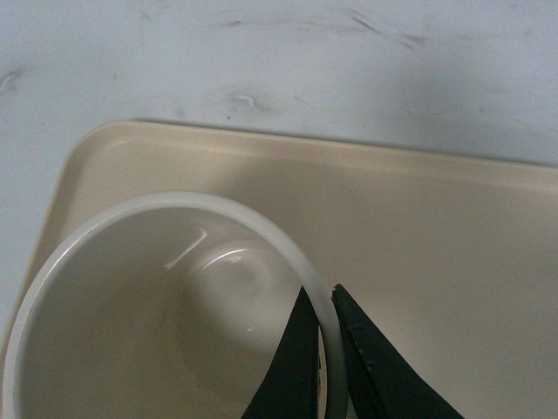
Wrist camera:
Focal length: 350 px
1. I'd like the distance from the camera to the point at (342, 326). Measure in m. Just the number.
0.084
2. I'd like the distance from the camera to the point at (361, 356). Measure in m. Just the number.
0.072
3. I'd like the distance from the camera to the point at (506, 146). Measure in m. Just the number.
0.224
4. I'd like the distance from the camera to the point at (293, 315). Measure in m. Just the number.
0.082
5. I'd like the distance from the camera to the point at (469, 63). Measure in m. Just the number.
0.248
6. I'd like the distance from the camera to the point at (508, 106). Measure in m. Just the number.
0.234
